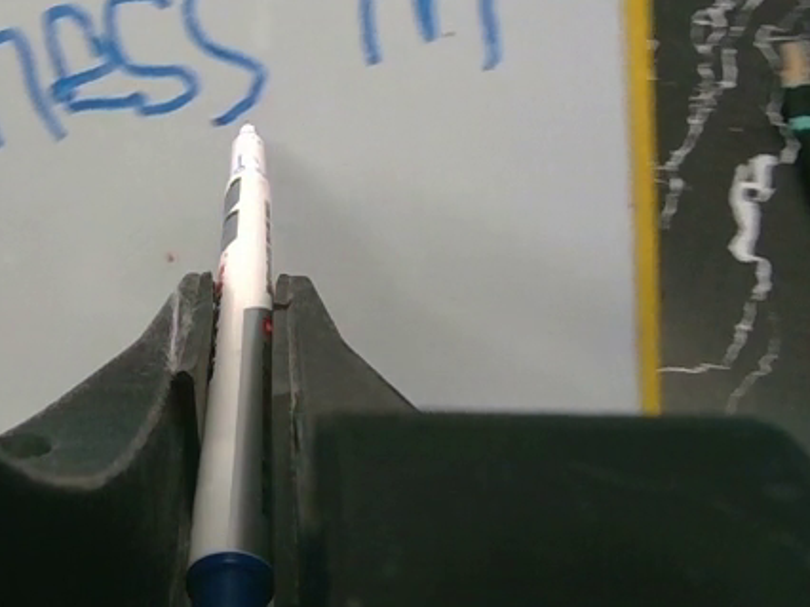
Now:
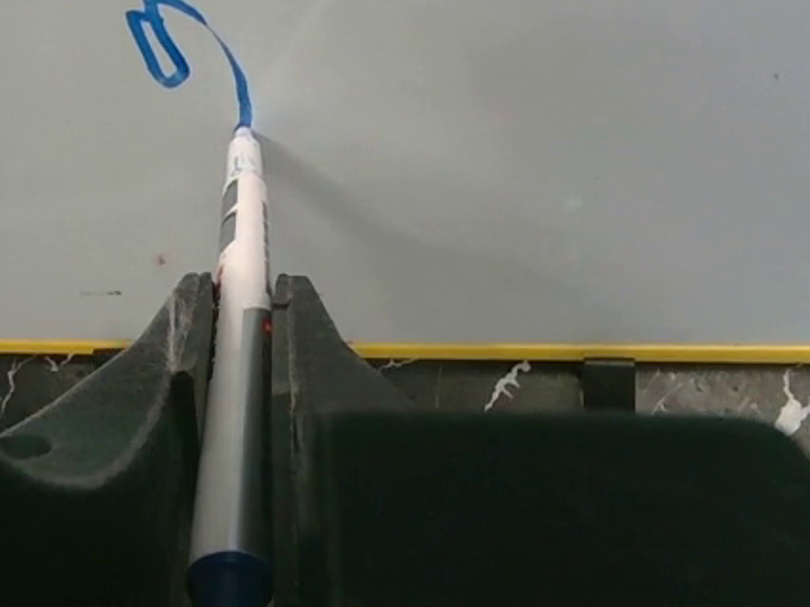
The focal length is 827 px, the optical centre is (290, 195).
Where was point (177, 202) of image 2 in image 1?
hidden
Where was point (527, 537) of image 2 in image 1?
on the gripper
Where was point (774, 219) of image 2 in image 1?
[482, 392]
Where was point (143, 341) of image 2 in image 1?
on the gripper
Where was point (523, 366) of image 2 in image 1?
hidden
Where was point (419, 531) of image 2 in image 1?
on the gripper
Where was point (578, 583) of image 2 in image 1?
on the gripper
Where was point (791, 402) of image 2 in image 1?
hidden
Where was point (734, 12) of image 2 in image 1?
[417, 261]
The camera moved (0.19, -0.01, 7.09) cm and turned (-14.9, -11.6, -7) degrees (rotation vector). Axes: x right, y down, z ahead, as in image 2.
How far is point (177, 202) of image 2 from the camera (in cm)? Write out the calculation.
Same point in image 1: hidden, so can't triangulate
Depth ≈ 22.2 cm
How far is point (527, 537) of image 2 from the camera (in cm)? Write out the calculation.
Same point in image 1: it moves with the camera, so can't triangulate
Depth ≈ 3.1 cm
